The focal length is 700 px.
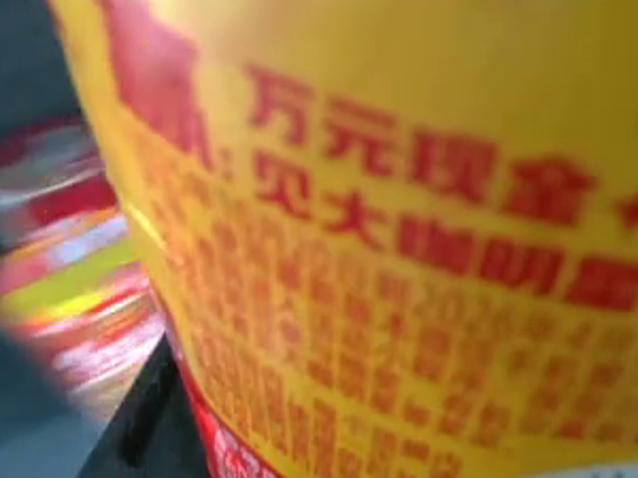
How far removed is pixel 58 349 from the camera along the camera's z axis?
32.6 cm

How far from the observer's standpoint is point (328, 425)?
0.049 metres

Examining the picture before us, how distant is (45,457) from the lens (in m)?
0.387

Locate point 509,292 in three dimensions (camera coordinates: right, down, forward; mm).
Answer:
(10, 3, 37)

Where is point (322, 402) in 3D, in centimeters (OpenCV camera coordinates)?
(0.0, 1.1, 4.8)

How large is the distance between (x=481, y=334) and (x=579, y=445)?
0.041 ft

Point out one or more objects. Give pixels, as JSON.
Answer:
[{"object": "yellow-and-red chip can", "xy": [524, 224]}]

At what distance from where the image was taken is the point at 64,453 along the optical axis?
1.271ft

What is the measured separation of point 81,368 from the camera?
33.8 centimetres

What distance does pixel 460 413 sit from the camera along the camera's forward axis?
1.72 inches

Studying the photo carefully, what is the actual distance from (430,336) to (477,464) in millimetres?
13

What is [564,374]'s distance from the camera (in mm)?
40

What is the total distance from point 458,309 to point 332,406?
1.4 centimetres

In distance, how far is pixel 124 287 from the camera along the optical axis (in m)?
0.323
